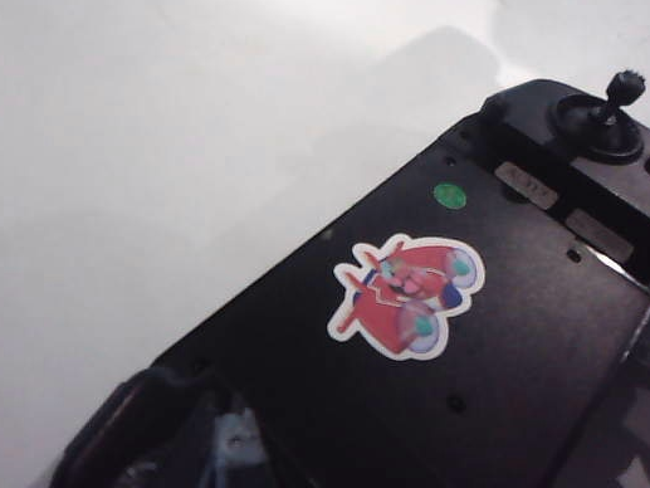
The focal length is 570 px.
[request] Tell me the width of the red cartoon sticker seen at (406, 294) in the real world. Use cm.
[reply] 3.4 centimetres
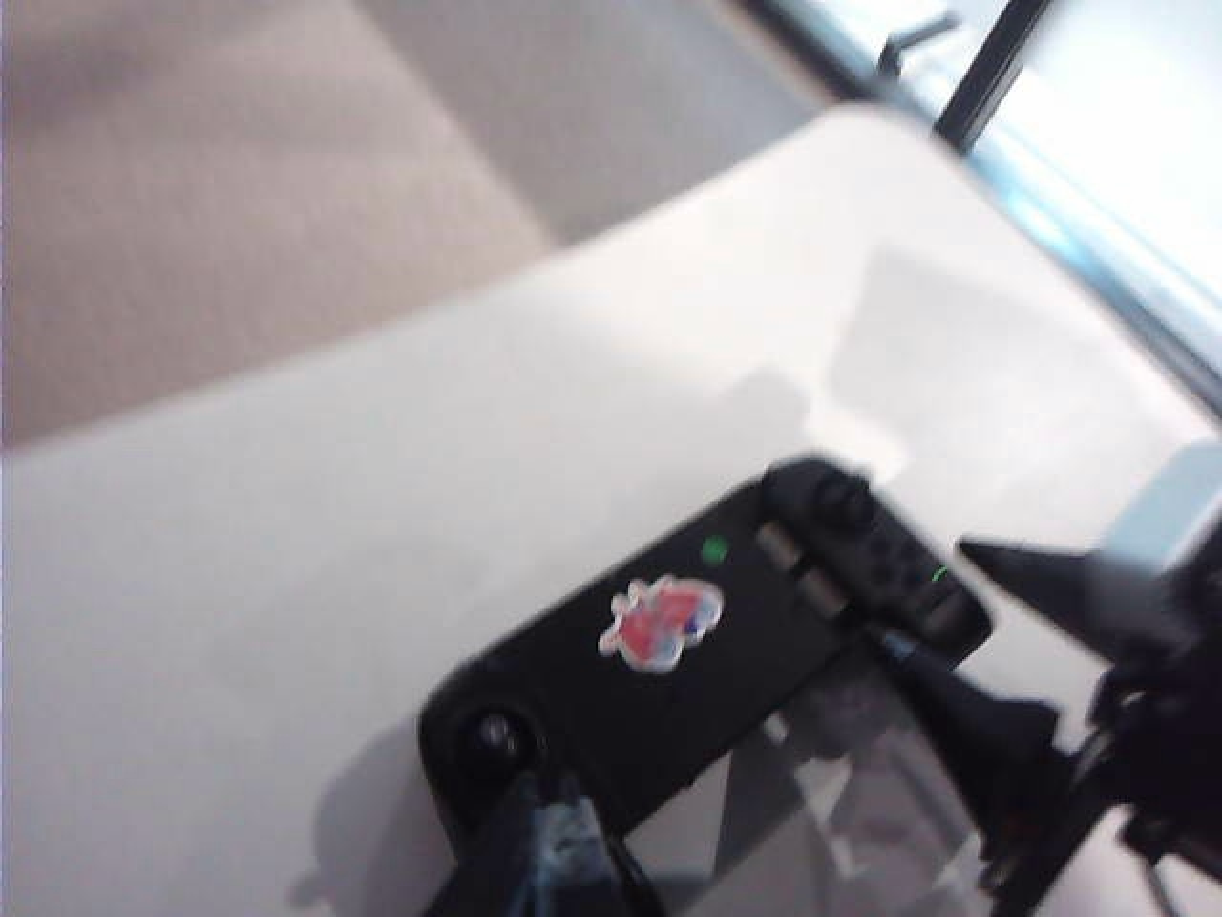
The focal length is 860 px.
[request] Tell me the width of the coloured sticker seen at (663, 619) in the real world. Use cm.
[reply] 3.6 centimetres
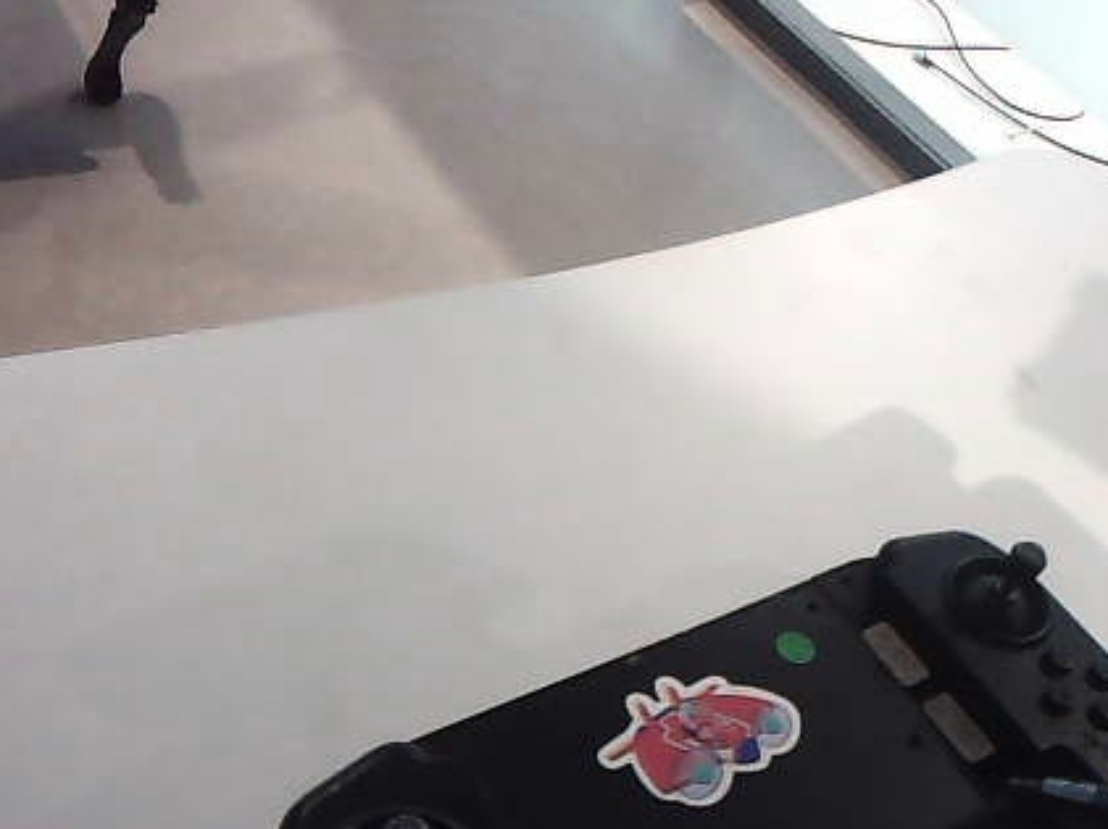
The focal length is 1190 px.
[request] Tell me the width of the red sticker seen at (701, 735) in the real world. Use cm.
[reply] 3.8 centimetres
